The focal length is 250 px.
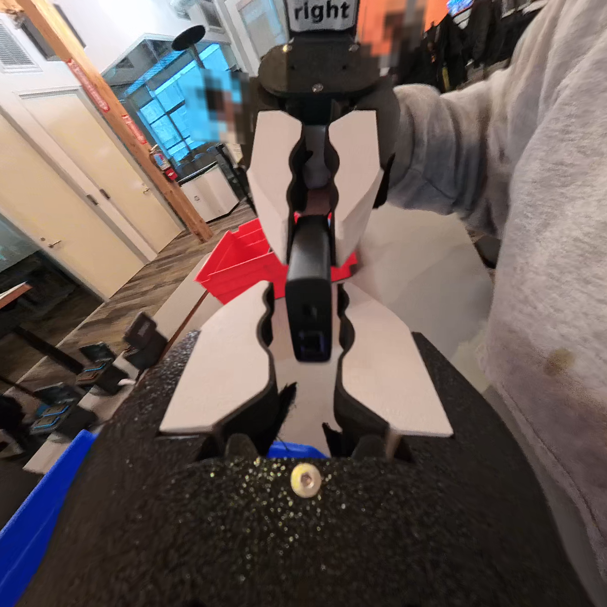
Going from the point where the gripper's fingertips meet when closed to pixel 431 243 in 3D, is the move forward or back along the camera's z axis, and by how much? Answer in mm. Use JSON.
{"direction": "forward", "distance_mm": 292}

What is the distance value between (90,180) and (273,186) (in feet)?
16.563

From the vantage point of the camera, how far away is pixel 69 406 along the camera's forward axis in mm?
431

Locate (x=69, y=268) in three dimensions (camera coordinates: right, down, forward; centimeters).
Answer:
(-298.4, -44.1, 324.6)

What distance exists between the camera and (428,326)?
317mm

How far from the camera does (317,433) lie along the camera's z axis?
0.904ft

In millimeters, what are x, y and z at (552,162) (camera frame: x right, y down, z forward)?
(141, -80, 144)

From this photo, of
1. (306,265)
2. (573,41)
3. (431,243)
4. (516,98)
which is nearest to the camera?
(306,265)

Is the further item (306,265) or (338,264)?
(338,264)

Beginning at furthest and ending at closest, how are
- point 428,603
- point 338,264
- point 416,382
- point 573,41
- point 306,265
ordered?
point 573,41 > point 338,264 > point 306,265 > point 416,382 > point 428,603

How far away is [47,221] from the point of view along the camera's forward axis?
10.540 ft

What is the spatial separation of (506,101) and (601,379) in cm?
27.0

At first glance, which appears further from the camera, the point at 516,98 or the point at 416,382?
the point at 516,98

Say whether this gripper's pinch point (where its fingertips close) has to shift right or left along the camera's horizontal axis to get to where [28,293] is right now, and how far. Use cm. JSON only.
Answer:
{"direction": "left", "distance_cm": 323.0}

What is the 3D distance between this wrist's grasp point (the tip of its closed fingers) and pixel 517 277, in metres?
0.134

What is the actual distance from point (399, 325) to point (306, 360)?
42 mm

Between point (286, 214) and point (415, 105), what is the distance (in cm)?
21.3

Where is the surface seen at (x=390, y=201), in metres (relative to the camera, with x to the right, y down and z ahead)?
(0.100, -0.118, 0.294)

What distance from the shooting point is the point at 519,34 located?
279.7 centimetres

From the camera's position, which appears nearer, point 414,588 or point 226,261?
point 414,588

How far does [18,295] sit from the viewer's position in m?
1.245

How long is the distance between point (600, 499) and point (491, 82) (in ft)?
1.162

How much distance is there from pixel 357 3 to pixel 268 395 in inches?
8.30

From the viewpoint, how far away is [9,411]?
147.4 centimetres

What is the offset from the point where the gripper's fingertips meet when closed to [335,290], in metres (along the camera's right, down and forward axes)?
(0.055, -0.014, 0.303)

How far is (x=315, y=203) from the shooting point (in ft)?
0.650

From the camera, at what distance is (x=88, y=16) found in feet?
10.999
